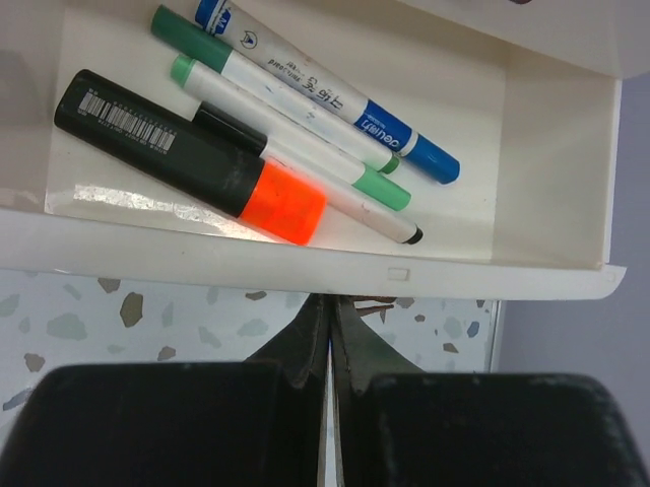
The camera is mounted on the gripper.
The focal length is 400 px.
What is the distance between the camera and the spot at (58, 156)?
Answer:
Approximately 0.191 meters.
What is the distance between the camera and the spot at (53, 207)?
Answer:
Approximately 0.189 meters.
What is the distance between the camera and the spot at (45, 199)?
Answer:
Approximately 0.188 meters.
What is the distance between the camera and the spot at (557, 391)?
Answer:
Approximately 0.032 meters.
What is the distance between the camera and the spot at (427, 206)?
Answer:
Approximately 0.262 meters.
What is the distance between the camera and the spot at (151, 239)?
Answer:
Approximately 0.120 meters.
